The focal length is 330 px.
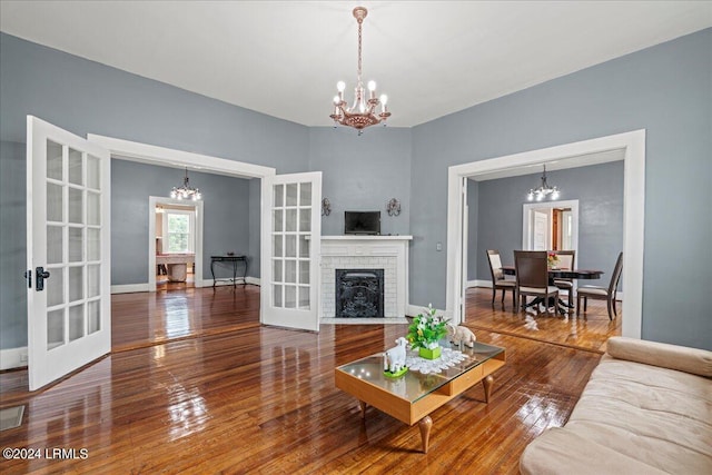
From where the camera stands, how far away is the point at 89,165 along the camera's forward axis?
127 inches

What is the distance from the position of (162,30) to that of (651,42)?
436 centimetres

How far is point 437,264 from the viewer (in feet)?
16.0

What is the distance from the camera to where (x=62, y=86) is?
322cm

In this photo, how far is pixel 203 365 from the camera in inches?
124

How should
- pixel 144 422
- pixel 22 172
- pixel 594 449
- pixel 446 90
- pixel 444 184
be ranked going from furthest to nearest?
pixel 444 184 > pixel 446 90 > pixel 22 172 > pixel 144 422 > pixel 594 449

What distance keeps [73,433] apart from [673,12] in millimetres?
5205

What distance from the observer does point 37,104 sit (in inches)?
122

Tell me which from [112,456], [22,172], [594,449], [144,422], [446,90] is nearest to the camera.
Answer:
[594,449]

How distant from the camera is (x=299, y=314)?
173 inches

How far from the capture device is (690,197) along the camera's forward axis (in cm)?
287

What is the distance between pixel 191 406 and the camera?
2.38 metres

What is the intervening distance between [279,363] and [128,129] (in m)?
2.95

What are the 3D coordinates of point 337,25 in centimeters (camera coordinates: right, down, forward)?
(-15, -178, 279)

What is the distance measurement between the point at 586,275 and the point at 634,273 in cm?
221

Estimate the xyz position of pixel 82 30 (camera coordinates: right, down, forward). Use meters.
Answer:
(-2.39, -1.81, 2.91)

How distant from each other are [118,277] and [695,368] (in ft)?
28.8

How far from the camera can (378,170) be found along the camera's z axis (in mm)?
5234

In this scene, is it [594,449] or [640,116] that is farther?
[640,116]

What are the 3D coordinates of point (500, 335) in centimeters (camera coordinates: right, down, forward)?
(181, 123, 420)

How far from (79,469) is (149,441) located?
0.32 meters

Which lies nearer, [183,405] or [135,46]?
[183,405]
